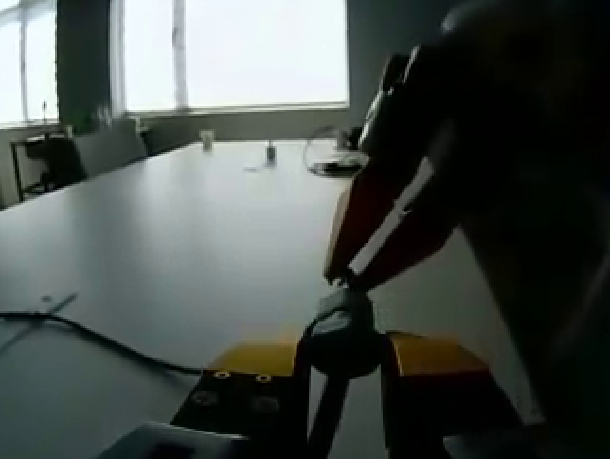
What depth would a depth sensor at the camera report for the surface at (197, 281)? (in metres) Tell me briefly. The surface at (197, 281) is at a depth of 0.575 metres.
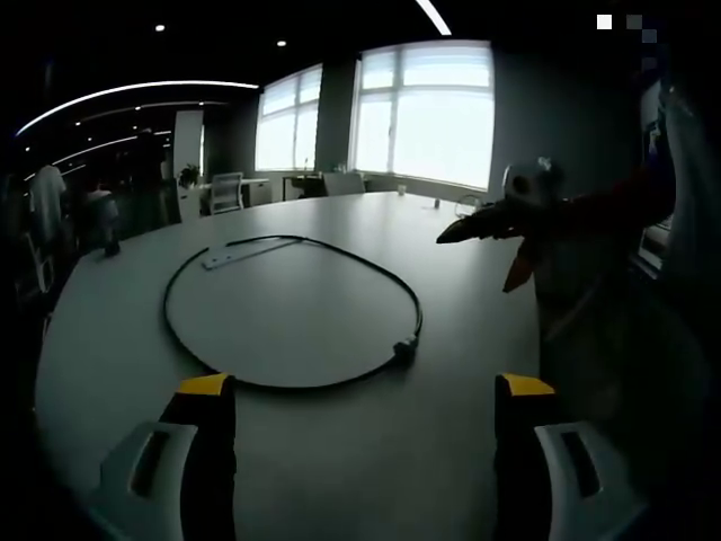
What depth would a depth sensor at the camera report for the surface at (302, 142)? (in metres) Tell me briefly. The surface at (302, 142) is at a depth of 3.484 metres.
